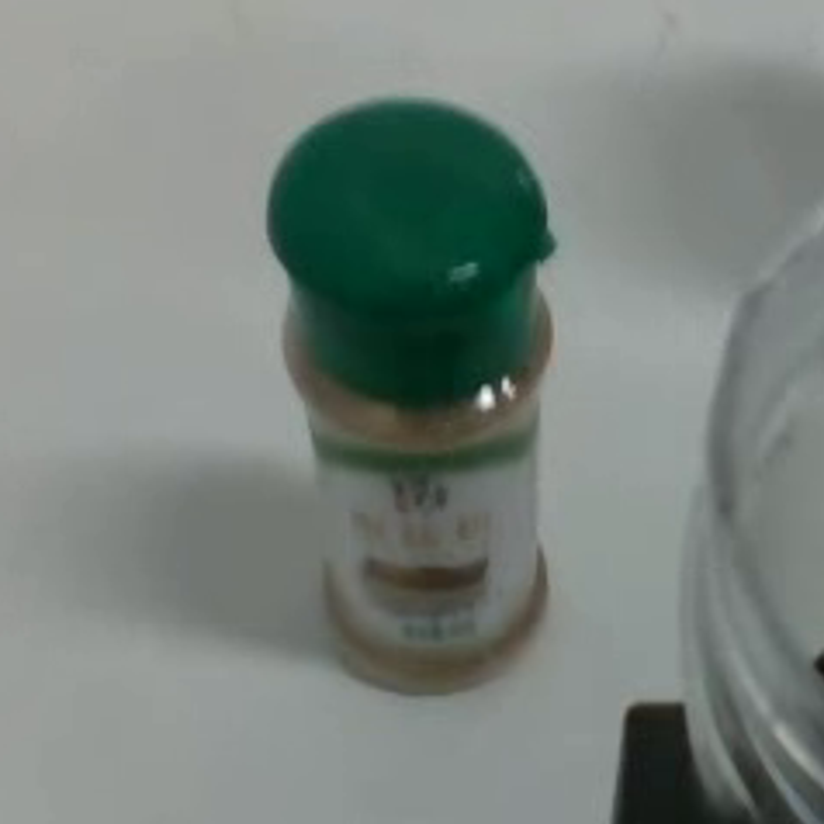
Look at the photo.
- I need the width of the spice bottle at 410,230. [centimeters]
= 3.3
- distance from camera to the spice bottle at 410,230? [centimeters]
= 27.0
